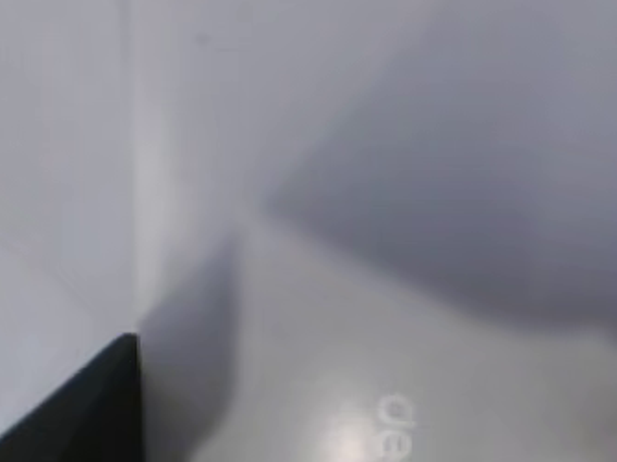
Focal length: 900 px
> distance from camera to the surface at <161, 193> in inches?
About 4.0 in
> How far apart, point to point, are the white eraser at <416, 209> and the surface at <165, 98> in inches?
About 1.2 in
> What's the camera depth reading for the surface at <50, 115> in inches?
About 5.6 in
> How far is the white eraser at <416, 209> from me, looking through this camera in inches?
About 3.9 in
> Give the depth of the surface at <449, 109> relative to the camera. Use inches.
About 3.8 in
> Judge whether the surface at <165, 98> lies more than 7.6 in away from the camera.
No
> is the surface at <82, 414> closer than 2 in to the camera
No
